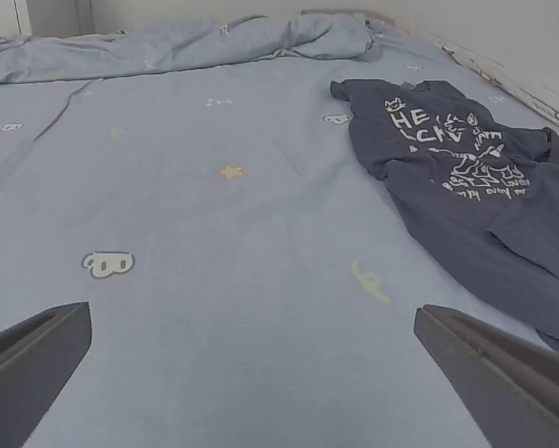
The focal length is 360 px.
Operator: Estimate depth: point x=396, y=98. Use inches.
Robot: 22.9 inches
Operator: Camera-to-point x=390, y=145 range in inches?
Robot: 19.4 inches
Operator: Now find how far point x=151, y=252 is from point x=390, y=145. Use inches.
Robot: 13.8 inches
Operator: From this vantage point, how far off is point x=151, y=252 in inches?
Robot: 13.4 inches
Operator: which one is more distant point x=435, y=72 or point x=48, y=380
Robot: Point x=435, y=72
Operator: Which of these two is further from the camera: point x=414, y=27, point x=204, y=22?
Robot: Point x=414, y=27
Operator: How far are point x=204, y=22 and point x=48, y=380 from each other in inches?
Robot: 44.5 inches
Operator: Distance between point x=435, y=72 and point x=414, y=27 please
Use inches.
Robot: 18.3 inches
